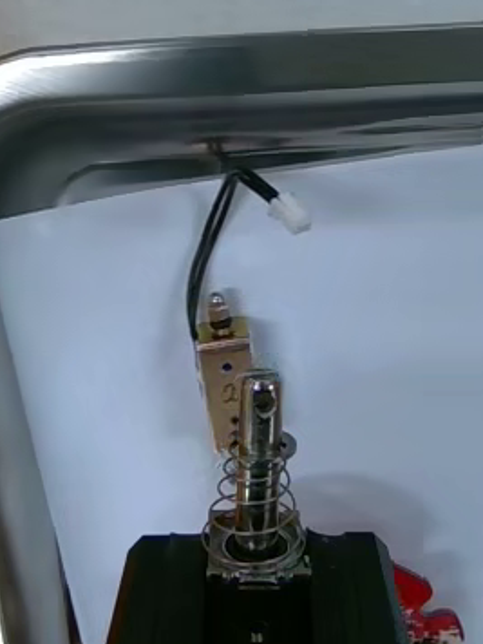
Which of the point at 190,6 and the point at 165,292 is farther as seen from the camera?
the point at 165,292

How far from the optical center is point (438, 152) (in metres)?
0.180

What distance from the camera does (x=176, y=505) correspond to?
210 mm

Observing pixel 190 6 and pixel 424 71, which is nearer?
pixel 424 71

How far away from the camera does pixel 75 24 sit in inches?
6.53

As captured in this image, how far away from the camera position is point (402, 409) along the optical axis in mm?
204

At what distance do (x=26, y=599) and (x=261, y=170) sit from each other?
0.129 meters

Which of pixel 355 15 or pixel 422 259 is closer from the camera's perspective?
pixel 355 15

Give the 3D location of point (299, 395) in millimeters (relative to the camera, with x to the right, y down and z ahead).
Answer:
(16, 20, 201)

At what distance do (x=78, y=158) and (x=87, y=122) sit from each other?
0.017 meters

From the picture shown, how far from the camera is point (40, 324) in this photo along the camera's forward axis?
0.611 ft

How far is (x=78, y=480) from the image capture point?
0.671 feet

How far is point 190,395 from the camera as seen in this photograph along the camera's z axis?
0.198 metres

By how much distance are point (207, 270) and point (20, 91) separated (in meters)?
0.067

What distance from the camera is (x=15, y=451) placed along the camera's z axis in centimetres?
18.8

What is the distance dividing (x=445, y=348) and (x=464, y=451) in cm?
3.3

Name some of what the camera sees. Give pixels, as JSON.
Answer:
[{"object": "black cable", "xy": [205, 250]}]

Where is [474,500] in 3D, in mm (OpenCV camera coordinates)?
(69, 52, 216)
